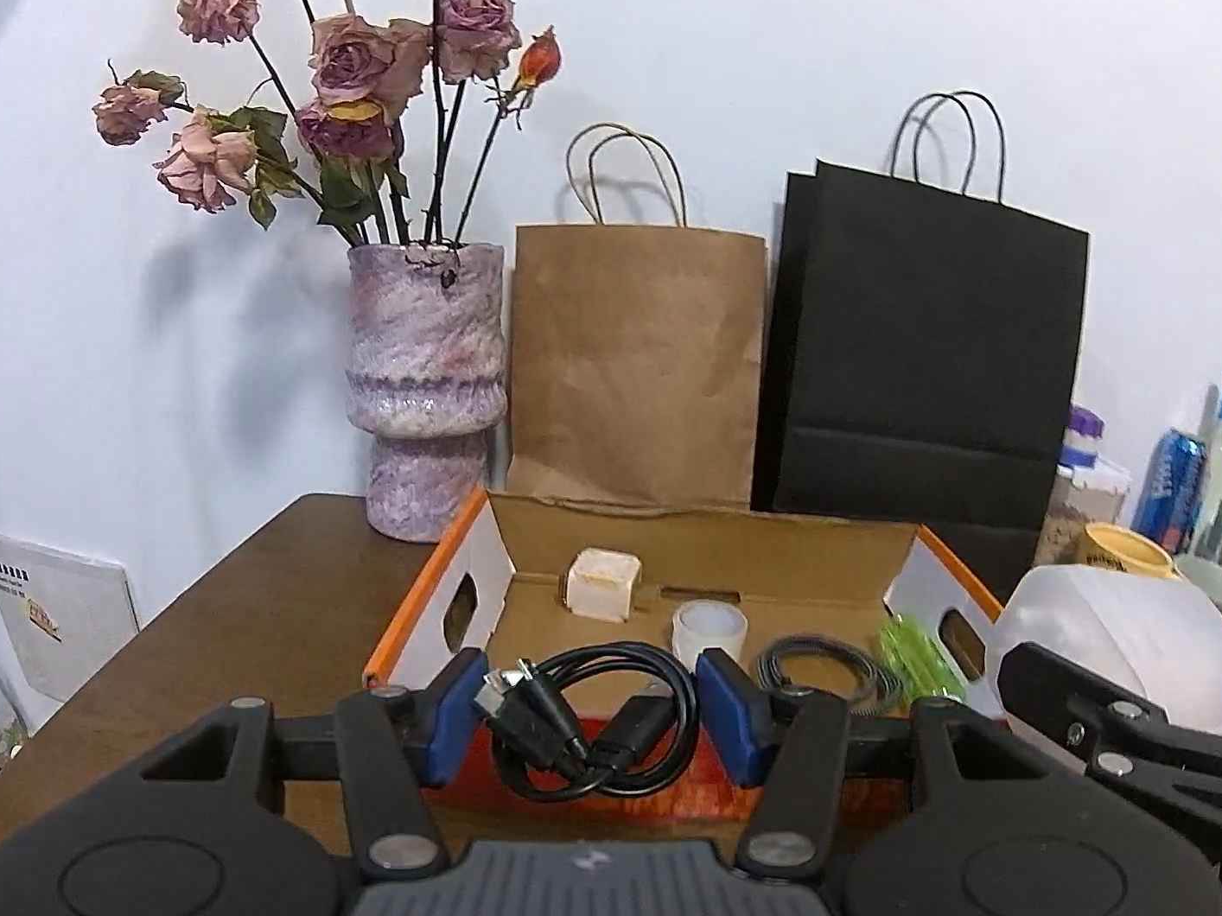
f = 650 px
The cream cube — how wide is it in reality in cm? Tell me briefly.

Around 4.5 centimeters, I'd say.

Which is at a greater distance from the camera, the purple vase or the white tape roll? Tell me briefly.

The more distant is the purple vase.

Which object has the greater depth, the brown paper bag near (638, 360) or the brown table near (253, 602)? Tell me briefly.

My answer is the brown paper bag.

